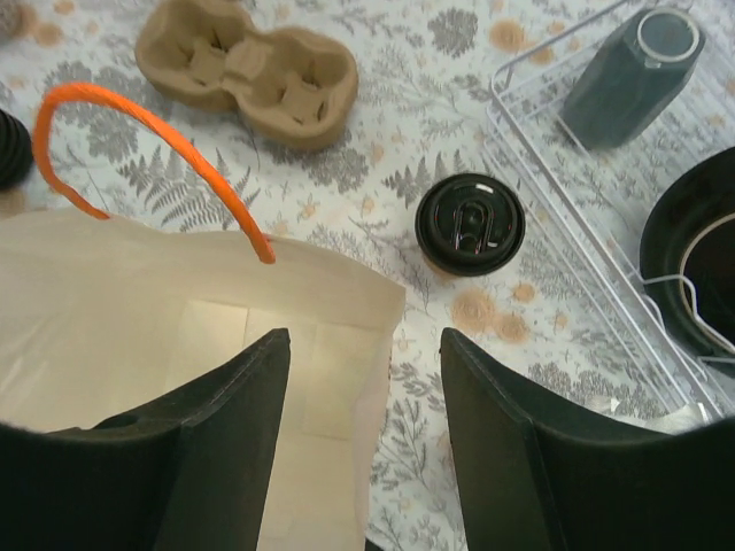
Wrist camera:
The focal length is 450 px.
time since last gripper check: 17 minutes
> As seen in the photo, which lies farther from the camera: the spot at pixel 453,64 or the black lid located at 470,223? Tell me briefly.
The spot at pixel 453,64.
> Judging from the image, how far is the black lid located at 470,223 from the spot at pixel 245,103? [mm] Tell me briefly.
About 235 millimetres apart.
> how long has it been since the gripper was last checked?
17 minutes
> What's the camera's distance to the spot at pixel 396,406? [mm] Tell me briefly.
The camera is 439 millimetres from the spot at pixel 396,406.
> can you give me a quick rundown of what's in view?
a dark two-fingered gripper is over a leafy, floral-patterned surface, with a cream paper bag that has an orange handle on the left. there's a brown molded cup carrier at the top and a cup with a black lid near the middle. on the right, a white wire rack holds a grey-green cup or glass and a dark round dish.
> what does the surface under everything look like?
it's a pale surface with a print of leaves and flowers in grey and tan.
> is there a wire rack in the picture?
yes, there's a white wire rack on the right side.
